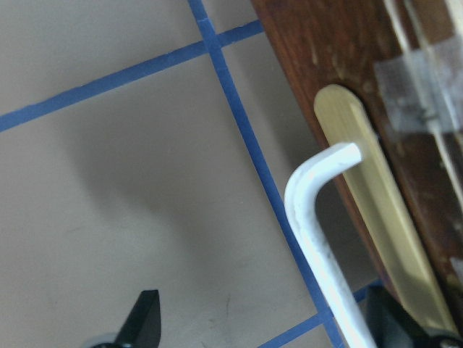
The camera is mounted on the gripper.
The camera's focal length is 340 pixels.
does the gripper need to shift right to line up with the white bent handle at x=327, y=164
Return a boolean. true
